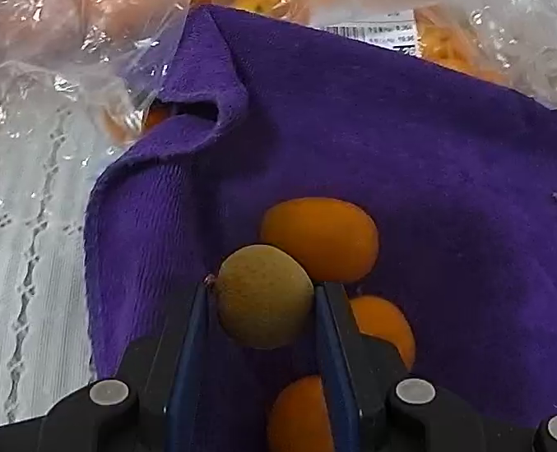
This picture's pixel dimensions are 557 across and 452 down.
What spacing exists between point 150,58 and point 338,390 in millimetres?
139

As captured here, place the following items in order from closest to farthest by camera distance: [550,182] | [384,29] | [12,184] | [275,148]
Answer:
[12,184] < [275,148] < [384,29] < [550,182]

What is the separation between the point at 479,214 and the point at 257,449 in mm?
155

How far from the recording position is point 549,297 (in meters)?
0.222

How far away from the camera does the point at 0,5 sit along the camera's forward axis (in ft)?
0.543

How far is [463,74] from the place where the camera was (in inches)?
9.18

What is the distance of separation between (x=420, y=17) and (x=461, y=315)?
0.496 feet

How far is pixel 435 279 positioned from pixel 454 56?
120 mm

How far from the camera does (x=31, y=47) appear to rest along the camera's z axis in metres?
0.174

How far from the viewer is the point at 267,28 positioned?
20.5cm

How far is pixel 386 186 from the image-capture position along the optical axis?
22.4 cm

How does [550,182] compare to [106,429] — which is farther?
[550,182]

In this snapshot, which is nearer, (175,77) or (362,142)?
(175,77)

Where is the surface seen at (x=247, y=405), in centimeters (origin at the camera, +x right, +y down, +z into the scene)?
(-0.9, 5.5, 14.9)

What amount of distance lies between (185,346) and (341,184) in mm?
136

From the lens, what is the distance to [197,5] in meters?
0.197

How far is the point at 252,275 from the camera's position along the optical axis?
11.9 centimetres

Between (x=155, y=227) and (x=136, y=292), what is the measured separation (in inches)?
0.84

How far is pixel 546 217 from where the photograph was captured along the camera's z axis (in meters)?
0.251

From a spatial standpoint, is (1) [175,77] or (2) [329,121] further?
(2) [329,121]

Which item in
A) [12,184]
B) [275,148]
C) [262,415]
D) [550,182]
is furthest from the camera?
[550,182]

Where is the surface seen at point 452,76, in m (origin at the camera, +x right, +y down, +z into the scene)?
(0.086, -0.072, 0.231)

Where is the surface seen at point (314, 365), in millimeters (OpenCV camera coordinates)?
(13, 48, 170)
